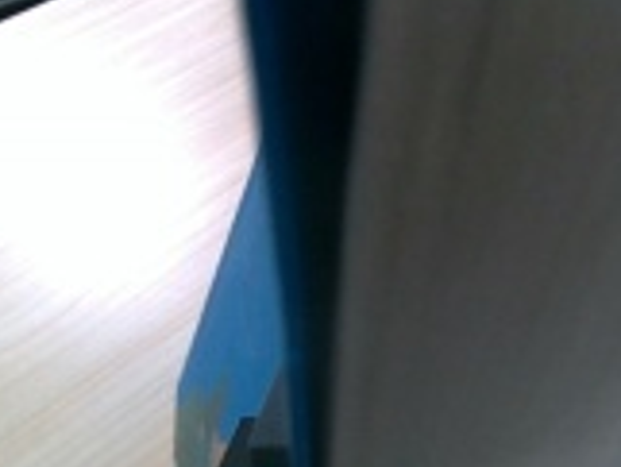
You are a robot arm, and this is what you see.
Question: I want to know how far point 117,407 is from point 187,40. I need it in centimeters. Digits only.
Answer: 24.8

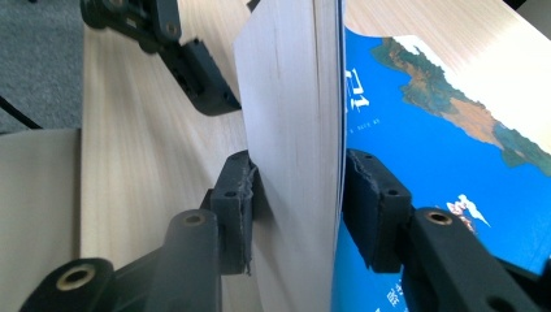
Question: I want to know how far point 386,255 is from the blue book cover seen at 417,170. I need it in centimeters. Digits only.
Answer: 16.5

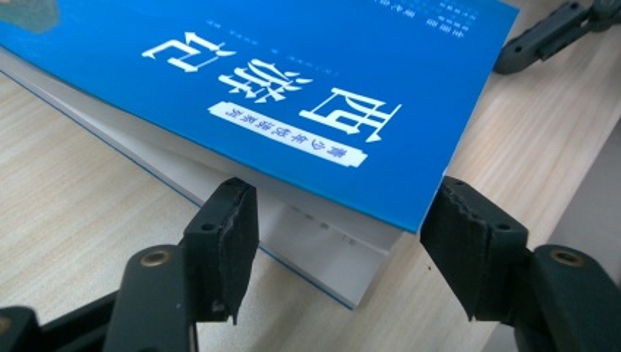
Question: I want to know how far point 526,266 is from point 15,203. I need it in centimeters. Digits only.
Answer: 18.8

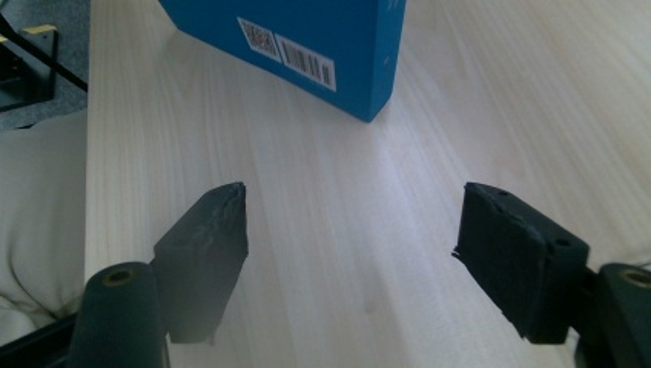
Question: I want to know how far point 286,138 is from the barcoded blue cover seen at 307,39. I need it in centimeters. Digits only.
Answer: 6.3

